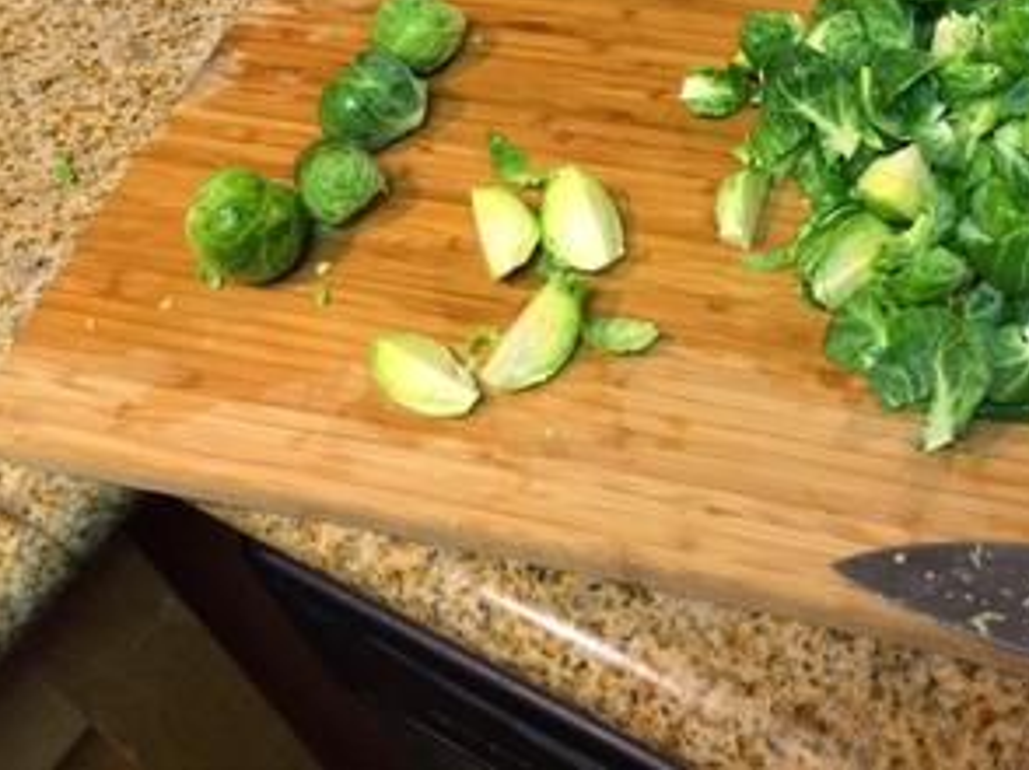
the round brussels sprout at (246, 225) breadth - 4.0 centimetres.
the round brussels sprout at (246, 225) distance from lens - 70.8 centimetres.
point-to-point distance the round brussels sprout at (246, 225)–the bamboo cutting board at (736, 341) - 16.6 centimetres.
